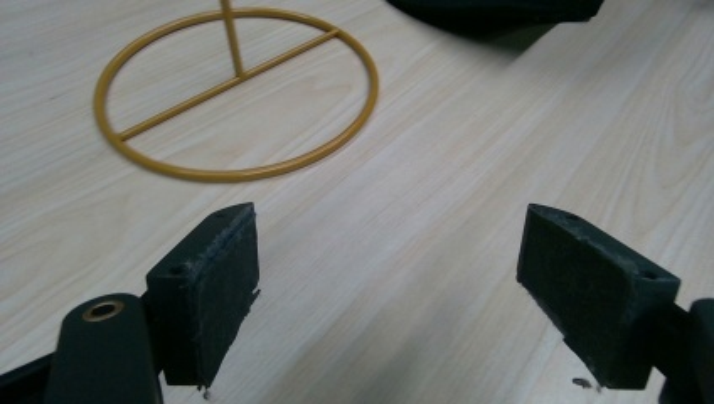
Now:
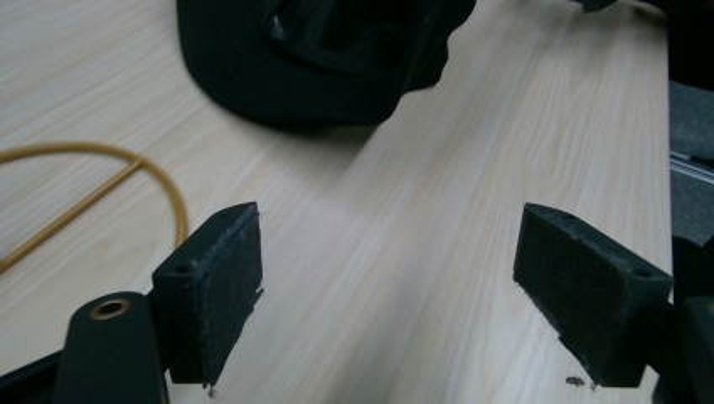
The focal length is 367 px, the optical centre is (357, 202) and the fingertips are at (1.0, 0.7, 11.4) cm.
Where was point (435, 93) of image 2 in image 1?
[591, 23]
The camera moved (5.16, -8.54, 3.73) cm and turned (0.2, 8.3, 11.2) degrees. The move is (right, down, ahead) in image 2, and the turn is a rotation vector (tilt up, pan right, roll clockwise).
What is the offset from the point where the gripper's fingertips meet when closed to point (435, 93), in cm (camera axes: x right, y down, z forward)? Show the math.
Same point in image 1: (591, 23)
Lens distortion: small
Without the rotation = (591, 23) rotated by (-0.2, -8.3, -11.2) degrees = (487, 3)
Shift in y = 3 - 93 = -90 px
Pixels from centre = 3 - 202 = -199 px
Depth = (focal length * move down - pixels from centre * move ahead) / shift = (367 * (-8.54) - (-199) * 3.73) / (-90) = (-3134.18 - (-742.27)) / (-90) = -2391.91 / (-90) = 26.6 cm
Right of the camera = (x - centre x) * depth / focal length = (435 - 357) * 26.6 / 367 = 5.7 cm
Down from the camera = (y - centre y) * depth / focal length = (93 - 202) * 26.6 / 367 = -7.9 cm
From the fingertips = (right, down, depth) - fingertips = (5.7, -7.9, 26.6) - (1.0, 0.7, 11.4) = (4.7, -8.6, 15.2) cm
Between the fingers? no
